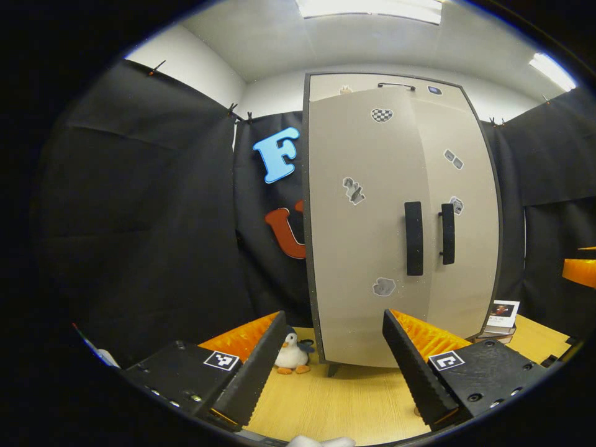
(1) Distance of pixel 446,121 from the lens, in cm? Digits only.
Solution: 31.0
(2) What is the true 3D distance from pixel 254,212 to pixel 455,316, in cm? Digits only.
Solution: 104.5
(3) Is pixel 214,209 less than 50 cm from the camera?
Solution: No.
